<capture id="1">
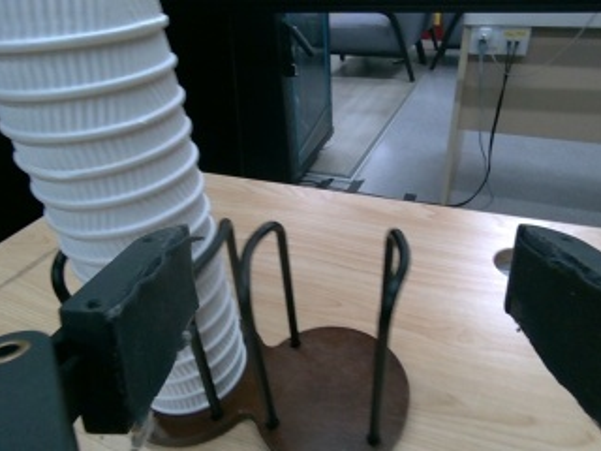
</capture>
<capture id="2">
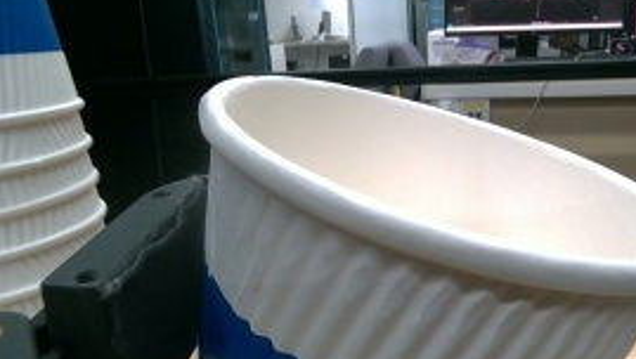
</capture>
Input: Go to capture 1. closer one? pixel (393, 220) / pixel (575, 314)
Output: Depth-wise, of pixel (393, 220) and pixel (575, 314), the nearer is pixel (575, 314).
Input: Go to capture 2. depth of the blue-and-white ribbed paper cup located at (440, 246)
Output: The camera depth at the blue-and-white ribbed paper cup located at (440, 246) is 5.0 centimeters.
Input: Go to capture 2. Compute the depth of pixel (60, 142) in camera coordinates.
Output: Along the camera's viewing axis, pixel (60, 142) is 20.8 centimeters out.
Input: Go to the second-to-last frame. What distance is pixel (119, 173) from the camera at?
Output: Pixel (119, 173) appears at a camera distance of 17.7 centimeters.
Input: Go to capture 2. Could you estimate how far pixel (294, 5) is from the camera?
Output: The distance between the lens and pixel (294, 5) is 472.5 centimeters.
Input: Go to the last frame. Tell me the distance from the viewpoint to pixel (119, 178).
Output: Pixel (119, 178) has a depth from the camera of 143.4 centimeters.
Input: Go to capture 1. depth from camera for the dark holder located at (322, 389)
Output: Looking through the camera, the dark holder located at (322, 389) is about 27.6 centimeters away.
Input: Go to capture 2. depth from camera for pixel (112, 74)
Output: Relative to the camera, pixel (112, 74) sits at a depth of 131.9 centimeters.
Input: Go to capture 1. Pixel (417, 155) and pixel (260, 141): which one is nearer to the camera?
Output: Of pixel (417, 155) and pixel (260, 141), the camera is closer to pixel (260, 141).
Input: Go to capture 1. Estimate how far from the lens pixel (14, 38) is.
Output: The z-distance from the camera to pixel (14, 38) is 14.5 centimeters.
